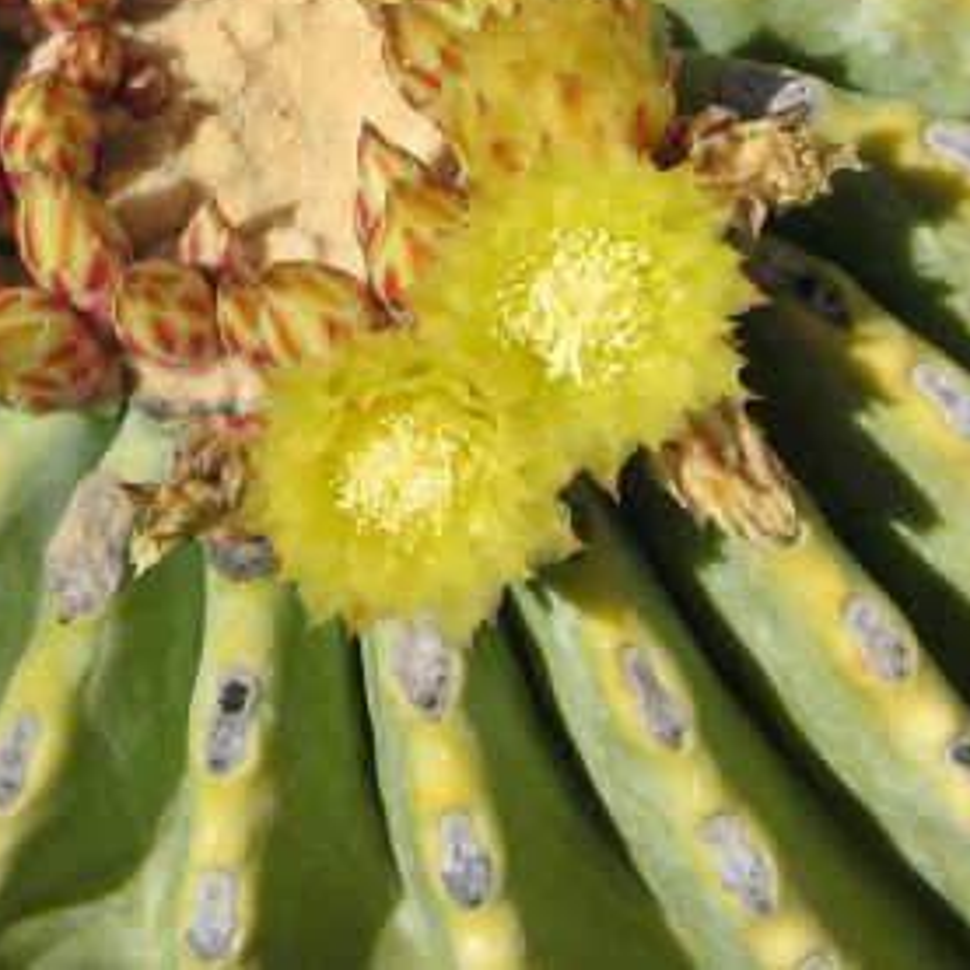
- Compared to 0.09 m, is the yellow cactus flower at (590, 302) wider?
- No.
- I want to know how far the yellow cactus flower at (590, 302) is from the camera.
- 0.44 m.
